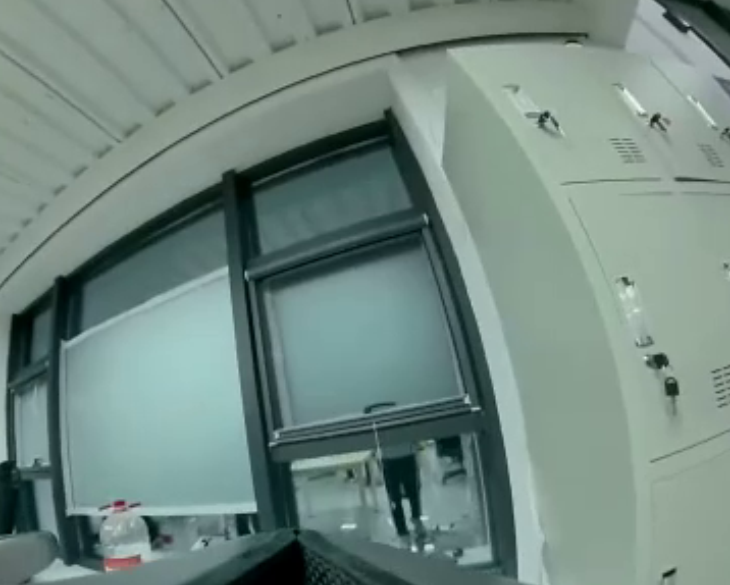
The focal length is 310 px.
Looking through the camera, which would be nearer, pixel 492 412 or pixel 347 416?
pixel 492 412

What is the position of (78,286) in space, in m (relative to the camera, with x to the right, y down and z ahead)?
(-2.176, -0.195, 1.809)

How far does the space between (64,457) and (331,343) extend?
194.8cm

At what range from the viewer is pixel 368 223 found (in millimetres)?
1388

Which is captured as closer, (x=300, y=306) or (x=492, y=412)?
(x=492, y=412)

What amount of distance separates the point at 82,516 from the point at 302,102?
281.9 centimetres

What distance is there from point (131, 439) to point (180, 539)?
62.7 centimetres

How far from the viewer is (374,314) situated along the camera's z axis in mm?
1328

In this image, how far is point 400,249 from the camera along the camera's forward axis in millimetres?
1436

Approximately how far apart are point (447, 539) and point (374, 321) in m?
0.98

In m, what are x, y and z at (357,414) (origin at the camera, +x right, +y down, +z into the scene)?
(-0.017, 0.470, 1.135)

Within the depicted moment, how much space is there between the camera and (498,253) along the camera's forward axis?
0.78 metres

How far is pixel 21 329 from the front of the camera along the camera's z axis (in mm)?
1751

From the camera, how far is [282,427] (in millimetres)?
1159

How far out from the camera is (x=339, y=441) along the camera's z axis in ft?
3.50

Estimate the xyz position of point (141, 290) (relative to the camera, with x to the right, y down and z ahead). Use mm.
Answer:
(-1393, -86, 1666)

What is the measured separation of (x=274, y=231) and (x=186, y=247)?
0.59 meters

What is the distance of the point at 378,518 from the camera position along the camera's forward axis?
3.481ft

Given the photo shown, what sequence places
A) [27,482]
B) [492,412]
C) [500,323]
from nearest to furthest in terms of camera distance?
[500,323]
[492,412]
[27,482]

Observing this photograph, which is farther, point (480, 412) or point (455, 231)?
point (455, 231)

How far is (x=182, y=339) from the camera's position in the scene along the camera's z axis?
4.608ft

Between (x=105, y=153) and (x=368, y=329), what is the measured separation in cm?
190.3

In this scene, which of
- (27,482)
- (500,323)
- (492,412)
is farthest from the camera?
(27,482)
